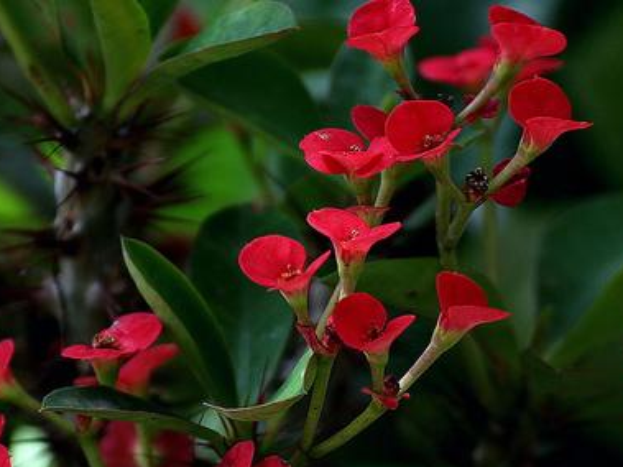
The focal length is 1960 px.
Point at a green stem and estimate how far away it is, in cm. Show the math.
Location: (316, 402)
Endpoints: (304, 451), (326, 356)
Size in pixels = sqrt((326 - 304)^2 + (451 - 356)^2) = 98 px
Real size ≈ 1.3 cm
Distance = focal length * real size / size in pixels = 1960 * 1.3 / 98 = 26.0 cm
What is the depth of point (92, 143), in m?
0.321
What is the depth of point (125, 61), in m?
0.313
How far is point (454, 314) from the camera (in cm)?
26.4
